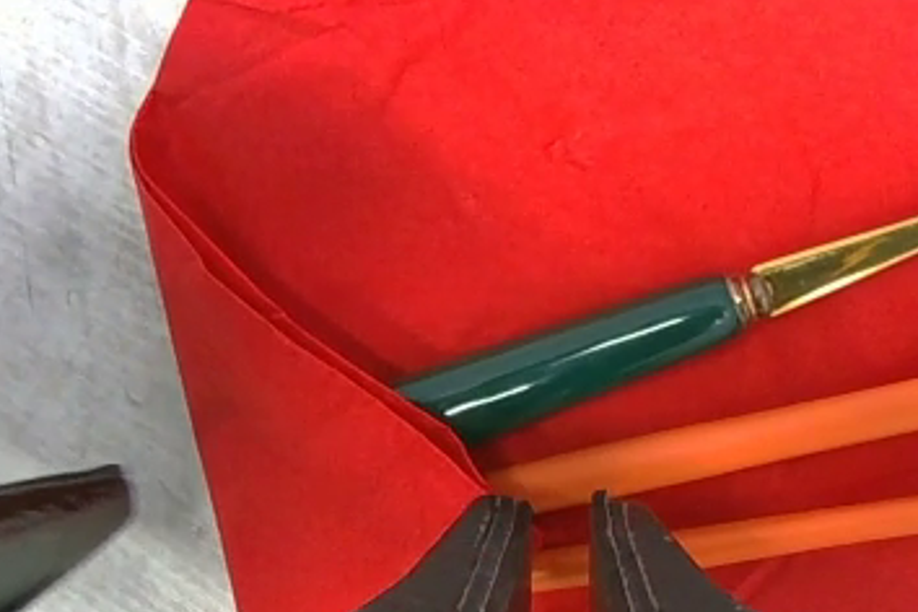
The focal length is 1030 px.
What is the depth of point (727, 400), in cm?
15.8
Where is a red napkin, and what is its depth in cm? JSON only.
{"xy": [551, 37], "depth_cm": 15.4}
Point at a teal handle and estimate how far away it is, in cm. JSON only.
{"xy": [494, 392], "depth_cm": 15.6}
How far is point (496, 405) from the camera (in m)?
0.157
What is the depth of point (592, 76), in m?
0.153
